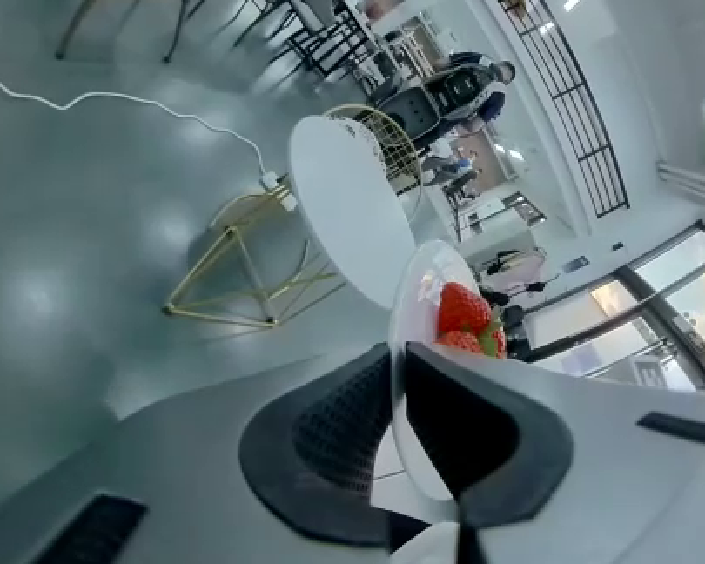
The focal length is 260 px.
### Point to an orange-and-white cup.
not in this picture

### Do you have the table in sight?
yes

